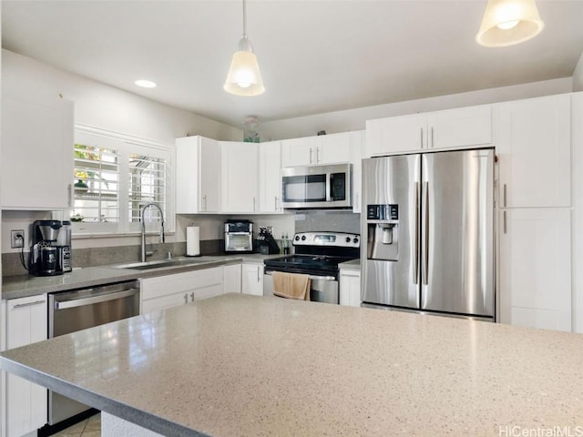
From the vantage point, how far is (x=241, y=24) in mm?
2156

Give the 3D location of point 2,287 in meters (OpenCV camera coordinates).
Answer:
(-1.66, 0.39, 2.12)

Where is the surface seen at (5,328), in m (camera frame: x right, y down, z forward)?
(-1.55, 0.60, 2.00)

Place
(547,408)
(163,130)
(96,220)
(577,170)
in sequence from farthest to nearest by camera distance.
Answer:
(163,130) > (96,220) > (577,170) > (547,408)

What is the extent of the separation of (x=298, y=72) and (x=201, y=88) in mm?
901

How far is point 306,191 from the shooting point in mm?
3660

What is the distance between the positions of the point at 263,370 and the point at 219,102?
3161 millimetres

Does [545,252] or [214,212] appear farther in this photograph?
[214,212]

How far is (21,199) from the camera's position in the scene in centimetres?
231

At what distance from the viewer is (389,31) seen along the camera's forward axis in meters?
2.25

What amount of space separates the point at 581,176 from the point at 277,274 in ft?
7.90

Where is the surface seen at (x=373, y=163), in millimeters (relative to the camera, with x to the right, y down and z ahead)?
(644, -435, 2914)

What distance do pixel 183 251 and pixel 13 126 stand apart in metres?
1.97

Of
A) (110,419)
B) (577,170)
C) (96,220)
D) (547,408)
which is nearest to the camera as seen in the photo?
(547,408)

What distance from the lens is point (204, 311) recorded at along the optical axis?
148 centimetres

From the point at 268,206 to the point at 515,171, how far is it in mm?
2283

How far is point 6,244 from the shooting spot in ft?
8.15

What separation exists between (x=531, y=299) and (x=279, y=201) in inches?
92.7

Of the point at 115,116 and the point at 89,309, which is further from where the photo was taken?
the point at 115,116

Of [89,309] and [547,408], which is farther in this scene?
[89,309]

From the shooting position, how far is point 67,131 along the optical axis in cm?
254

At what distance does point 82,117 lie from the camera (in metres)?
2.93

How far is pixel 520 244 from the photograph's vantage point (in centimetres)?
255
